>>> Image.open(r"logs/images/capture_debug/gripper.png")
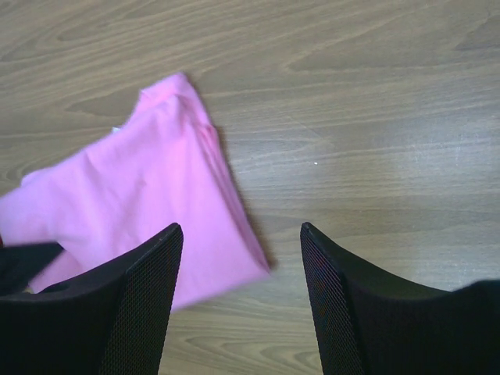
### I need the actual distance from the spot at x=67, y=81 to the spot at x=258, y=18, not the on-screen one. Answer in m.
approximately 0.265m

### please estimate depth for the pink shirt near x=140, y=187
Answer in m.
approximately 0.336m

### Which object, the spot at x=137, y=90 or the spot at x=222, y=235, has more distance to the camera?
the spot at x=137, y=90

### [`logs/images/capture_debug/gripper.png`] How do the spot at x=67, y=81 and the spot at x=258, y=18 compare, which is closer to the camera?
the spot at x=258, y=18

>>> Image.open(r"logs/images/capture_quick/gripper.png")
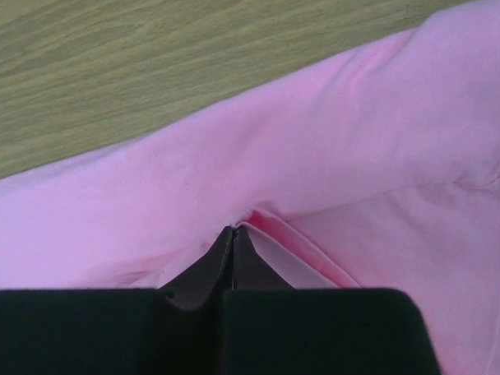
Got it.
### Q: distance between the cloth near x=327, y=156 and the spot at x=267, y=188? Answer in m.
approximately 0.035m

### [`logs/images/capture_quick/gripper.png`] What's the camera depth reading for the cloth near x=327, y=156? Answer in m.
approximately 0.150m

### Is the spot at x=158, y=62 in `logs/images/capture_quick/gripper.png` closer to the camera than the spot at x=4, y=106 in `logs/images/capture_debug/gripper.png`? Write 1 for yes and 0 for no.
1

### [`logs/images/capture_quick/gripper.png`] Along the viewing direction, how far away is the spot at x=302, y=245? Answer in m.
approximately 0.169m

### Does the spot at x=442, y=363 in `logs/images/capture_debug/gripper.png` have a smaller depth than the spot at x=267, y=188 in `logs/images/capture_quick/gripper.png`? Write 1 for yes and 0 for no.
1

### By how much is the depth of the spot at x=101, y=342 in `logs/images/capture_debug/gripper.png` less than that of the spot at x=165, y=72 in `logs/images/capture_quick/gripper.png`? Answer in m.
0.116m

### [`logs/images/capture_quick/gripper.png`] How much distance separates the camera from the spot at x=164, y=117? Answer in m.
approximately 0.191m

